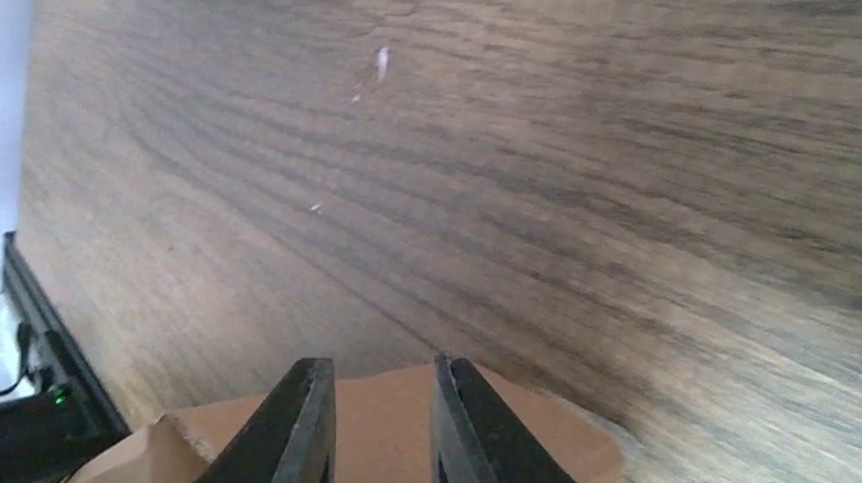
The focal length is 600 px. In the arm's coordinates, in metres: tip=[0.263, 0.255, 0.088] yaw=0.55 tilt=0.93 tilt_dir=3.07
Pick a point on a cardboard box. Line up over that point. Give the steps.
Cardboard box: pixel (383, 477)
Going straight down, the gripper lands at: (609, 327)
Offset right in the picture ≈ -0.017 m
Offset up in the picture ≈ -0.024 m
Picture right, in the arm's axes = (cos(yaw), sin(yaw)) = (cos(0.55), sin(0.55)) = (0.853, 0.523)
Picture up, in the arm's axes = (-sin(yaw), cos(yaw)) = (-0.523, 0.853)
Move = offset right × picture right + offset up × picture up = -0.017 × (0.853, 0.523) + (-0.024) × (-0.523, 0.853) = (-0.002, -0.029) m
Target = tip + move = (0.263, 0.255) + (-0.002, -0.029) = (0.261, 0.226) m
Distance to move = √((-0.002)² + (-0.029)²) = 0.029 m
Lined up already (within 0.02 m)? 0.029 ≥ 0.02, so no
